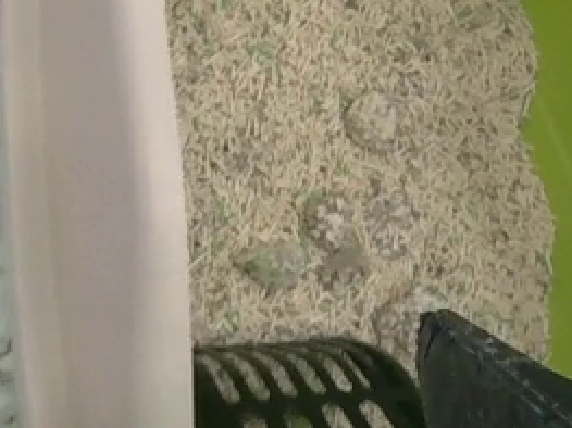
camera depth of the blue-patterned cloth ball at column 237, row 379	blue-patterned cloth ball not found
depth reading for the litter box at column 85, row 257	242 millimeters
